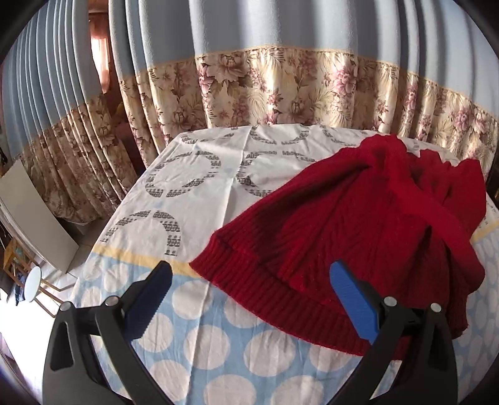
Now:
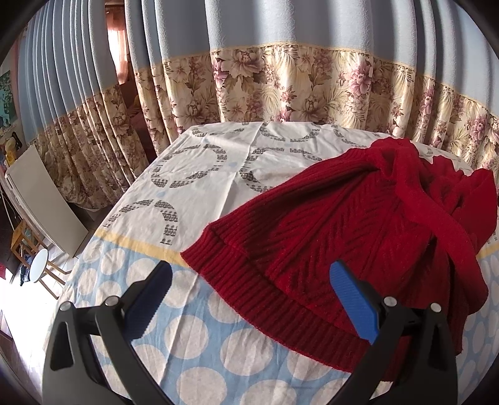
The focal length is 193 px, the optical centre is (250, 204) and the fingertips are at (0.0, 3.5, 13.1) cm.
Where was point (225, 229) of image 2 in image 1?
[232, 235]
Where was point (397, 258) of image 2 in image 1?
[397, 249]
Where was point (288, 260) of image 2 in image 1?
[298, 260]
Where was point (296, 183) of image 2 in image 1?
[295, 185]
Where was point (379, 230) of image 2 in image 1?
[377, 224]
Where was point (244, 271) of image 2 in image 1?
[257, 275]
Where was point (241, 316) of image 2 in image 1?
[261, 318]
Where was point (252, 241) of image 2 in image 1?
[261, 245]
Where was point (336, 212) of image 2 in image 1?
[335, 211]
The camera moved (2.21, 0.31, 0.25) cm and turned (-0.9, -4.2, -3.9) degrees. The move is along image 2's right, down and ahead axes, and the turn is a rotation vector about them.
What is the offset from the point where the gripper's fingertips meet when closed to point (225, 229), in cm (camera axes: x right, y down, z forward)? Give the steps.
Same point in image 1: (232, 235)
Lens distortion: small
Without the rotation = (232, 235) rotated by (0.9, 4.2, 3.9) degrees = (244, 231)
Disparity in x = 244 - 225 = 19 px
Pixels from centre = 244 - 250 = -6 px
Depth = (focal length · move right - pixels from centre · move ahead) / disparity = (193 · 2.21 - (-6) · 0.25) / 19 = (426.53 - (-1.5)) / 19 = 428.03 / 19 = 22.5 cm
Right of the camera = (x - centre x) · depth / focal length = (225 - 250) · 22.5 / 193 = -2.9 cm
Down from the camera = (y - centre y) · depth / focal length = (229 - 204) · 22.5 / 193 = 2.9 cm
Offset = (right, down, depth) - fingertips = (-2.9, 2.9, 22.5) - (0.0, 3.5, 13.1) = (-2.9, -0.6, 9.4) cm
Is that point where the fingertips would close? no
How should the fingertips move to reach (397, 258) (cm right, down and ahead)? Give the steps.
Same point in image 1: (397, 249)
Lens distortion: too large to triangulate
Depth by eye ≈ 16.4 cm
Right of the camera ≈ 16.6 cm
Down from the camera ≈ 6.1 cm
Offset = (right, down, depth) - fingertips = (16.6, 6.1, 16.4) - (0.0, 3.5, 13.1) = (16.6, 2.6, 3.3) cm
Is that point where the fingertips would close? no
